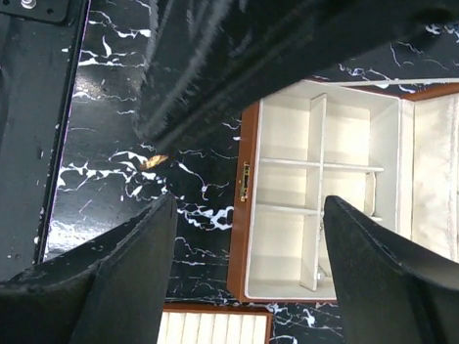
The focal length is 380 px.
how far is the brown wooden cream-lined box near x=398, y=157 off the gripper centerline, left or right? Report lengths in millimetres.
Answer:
Roughly 164 mm to the right.
